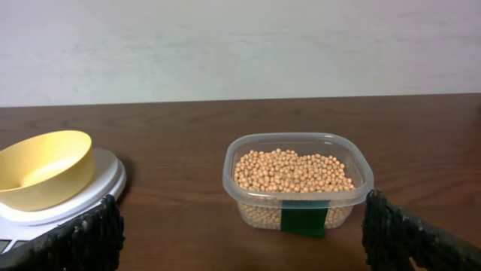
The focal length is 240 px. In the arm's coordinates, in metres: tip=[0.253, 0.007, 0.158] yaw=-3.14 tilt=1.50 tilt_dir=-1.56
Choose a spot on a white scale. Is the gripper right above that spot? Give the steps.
White scale: pixel (24, 225)
Going straight down, the gripper lands: below the picture
Error right in the picture ≈ -0.252 m
Error up in the picture ≈ 0.121 m
Picture right, in the arm's axes = (cos(yaw), sin(yaw)) = (cos(-3.14), sin(-3.14)) = (-1.000, -0.002)
Picture up, in the arm's axes = (-sin(yaw), cos(yaw)) = (0.002, -1.000)
Move = error right · picture right + error up · picture up = -0.252 · (-1.000, -0.002) + 0.121 · (0.002, -1.000) = (0.252, -0.120) m
Goal = tip + move = (0.253, 0.007) + (0.252, -0.120) = (0.505, -0.113) m
Distance to move = √(0.252² + (-0.120)²) = 0.279 m
Lined up (within 0.02 m)? 0.279 ≥ 0.02, so no
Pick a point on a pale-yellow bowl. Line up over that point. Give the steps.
Pale-yellow bowl: pixel (47, 165)
Going straight down, the gripper lands: below the picture
Error right in the picture ≈ -0.274 m
Error up in the picture ≈ 0.203 m
Picture right, in the arm's axes = (cos(yaw), sin(yaw)) = (cos(-3.14), sin(-3.14)) = (-1.000, -0.002)
Picture up, in the arm's axes = (-sin(yaw), cos(yaw)) = (0.002, -1.000)
Move = error right · picture right + error up · picture up = -0.274 · (-1.000, -0.002) + 0.203 · (0.002, -1.000) = (0.274, -0.202) m
Goal = tip + move = (0.253, 0.007) + (0.274, -0.202) = (0.527, -0.195) m
Distance to move = √(0.274² + (-0.202)²) = 0.340 m
Lined up to begin with (within 0.02 m)? 0.340 ≥ 0.02, so no
